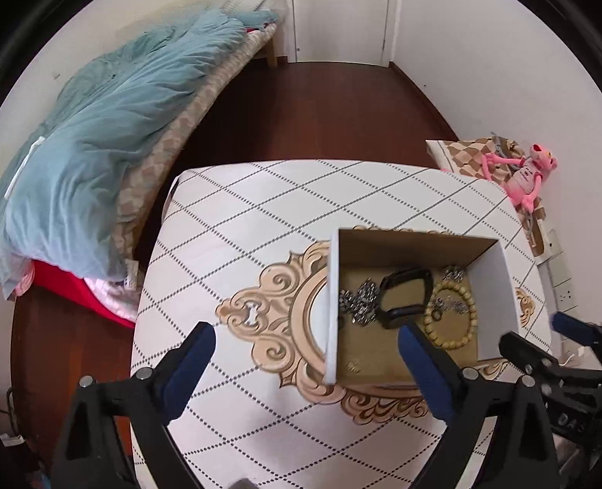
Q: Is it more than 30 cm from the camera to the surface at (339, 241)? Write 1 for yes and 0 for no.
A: 0
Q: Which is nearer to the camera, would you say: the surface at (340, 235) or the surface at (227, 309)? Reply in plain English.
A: Pretty sure it's the surface at (340, 235).
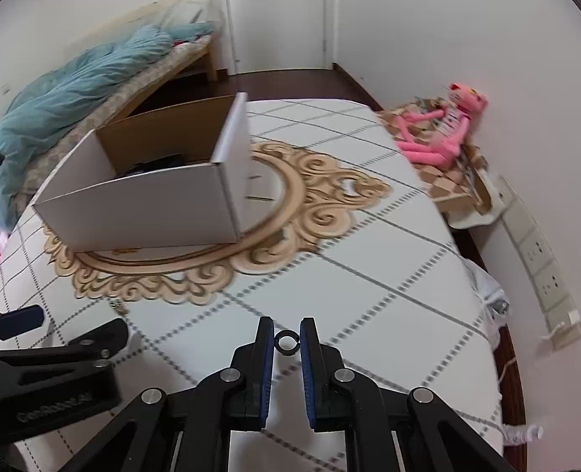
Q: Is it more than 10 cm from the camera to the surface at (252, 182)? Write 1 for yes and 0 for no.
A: 1
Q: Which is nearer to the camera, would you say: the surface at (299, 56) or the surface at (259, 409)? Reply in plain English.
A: Pretty sure it's the surface at (259, 409).
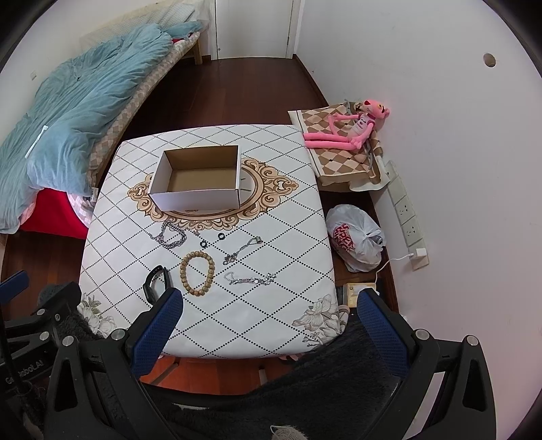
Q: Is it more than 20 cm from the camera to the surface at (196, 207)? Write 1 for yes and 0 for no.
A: 1
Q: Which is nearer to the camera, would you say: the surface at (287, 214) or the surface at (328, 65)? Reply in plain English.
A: Pretty sure it's the surface at (287, 214).
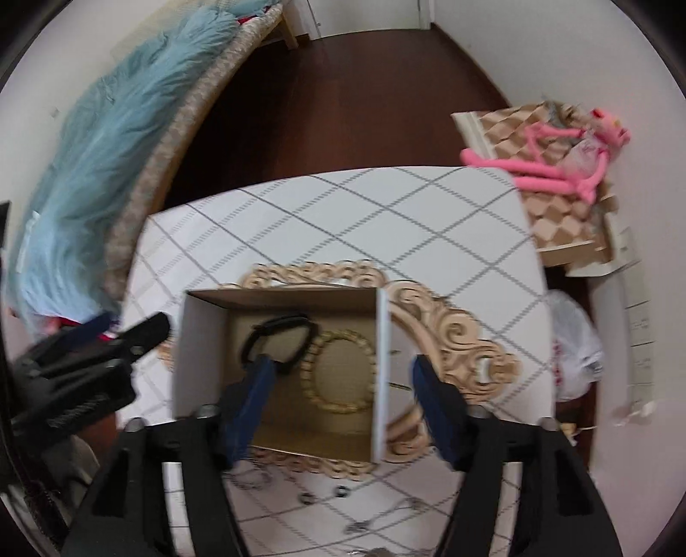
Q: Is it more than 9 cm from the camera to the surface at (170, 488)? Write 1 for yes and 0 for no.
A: 1
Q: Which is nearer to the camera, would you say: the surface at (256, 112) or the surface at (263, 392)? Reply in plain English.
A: Pretty sure it's the surface at (263, 392).
